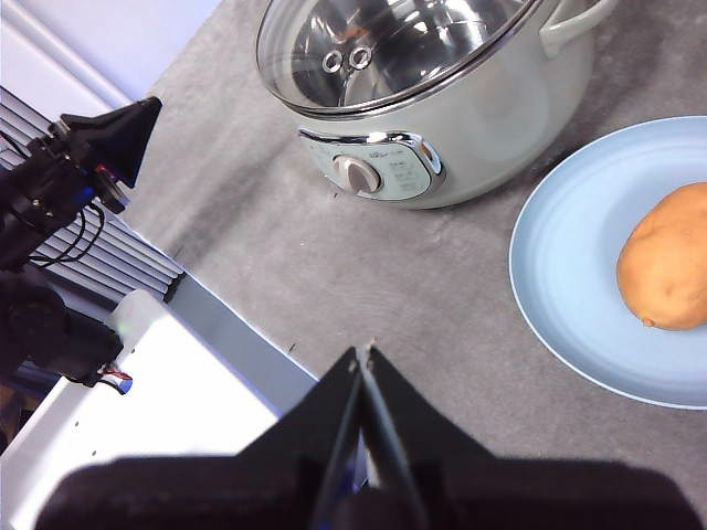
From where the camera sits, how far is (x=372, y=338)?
16.01 inches

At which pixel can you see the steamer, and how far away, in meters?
(442, 122), 0.327 meters

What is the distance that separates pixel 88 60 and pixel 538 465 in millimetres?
1474

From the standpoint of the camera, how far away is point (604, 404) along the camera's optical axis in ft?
1.016

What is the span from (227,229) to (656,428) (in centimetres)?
43.6

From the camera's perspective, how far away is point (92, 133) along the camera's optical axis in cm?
42.7

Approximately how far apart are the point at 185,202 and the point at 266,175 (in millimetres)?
123

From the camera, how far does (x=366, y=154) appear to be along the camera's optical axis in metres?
0.352

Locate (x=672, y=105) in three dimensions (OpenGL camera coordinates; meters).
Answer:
(0.235, 0.120, -0.379)

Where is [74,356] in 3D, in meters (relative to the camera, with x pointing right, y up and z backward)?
(-0.281, -0.091, -0.489)

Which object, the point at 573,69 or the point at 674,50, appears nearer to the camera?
the point at 573,69

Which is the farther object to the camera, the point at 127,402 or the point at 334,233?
the point at 127,402

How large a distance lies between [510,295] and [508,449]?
108 millimetres

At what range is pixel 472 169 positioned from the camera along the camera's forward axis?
1.193 ft

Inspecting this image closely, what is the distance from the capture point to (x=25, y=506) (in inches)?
19.96

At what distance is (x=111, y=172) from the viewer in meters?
0.446

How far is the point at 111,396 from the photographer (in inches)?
20.56

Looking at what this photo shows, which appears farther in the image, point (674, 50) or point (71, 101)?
point (71, 101)
